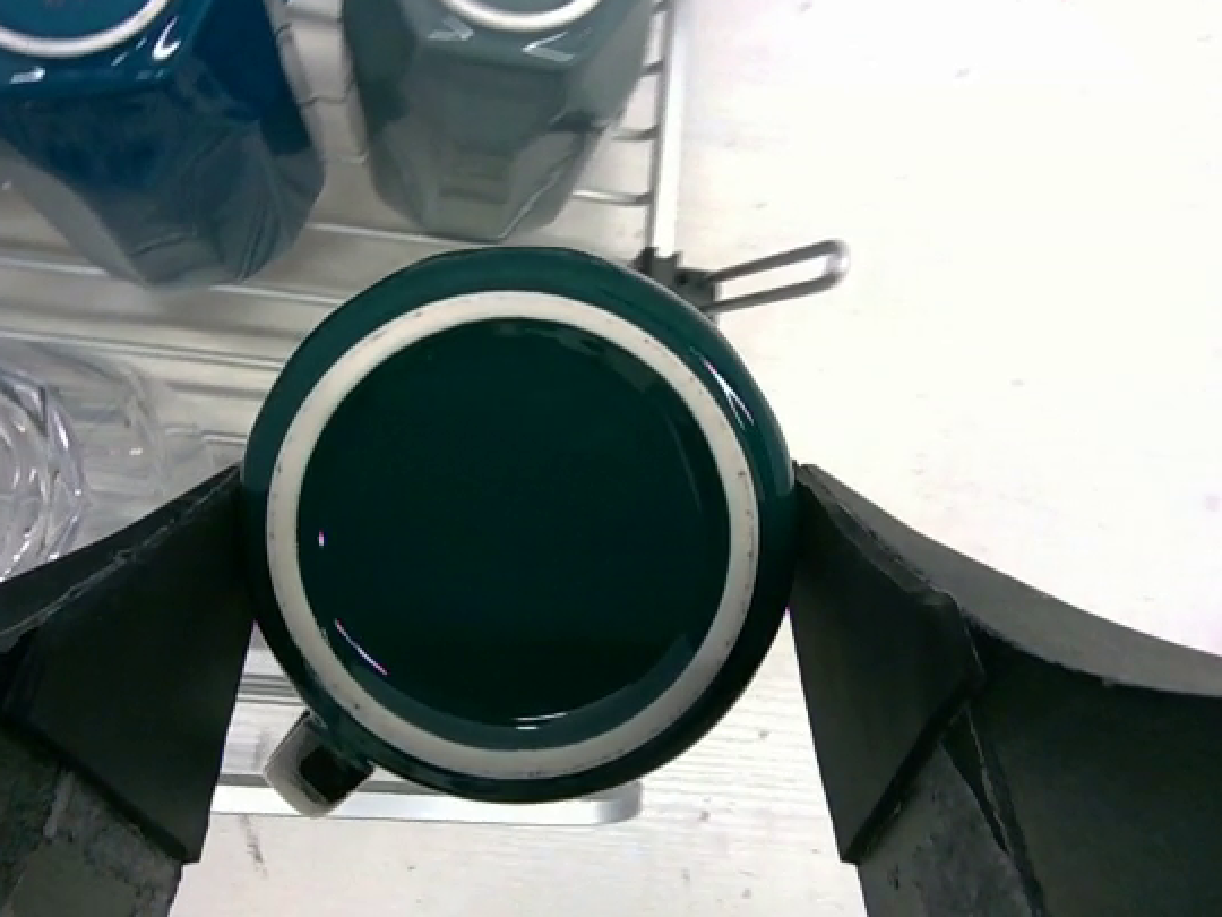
Horizontally in the photo, is the path from the blue mug located at (105, 32) to the dark green mug located at (521, 508) to the right or to the left?
=> right
is the dark green mug located at (521, 508) narrow enough for a gripper opening of 50 mm? Reply YES or NO.
=> NO
vertically in the picture, does the blue mug located at (105, 32) go down or up to reach the dark green mug located at (521, 508)?
=> down
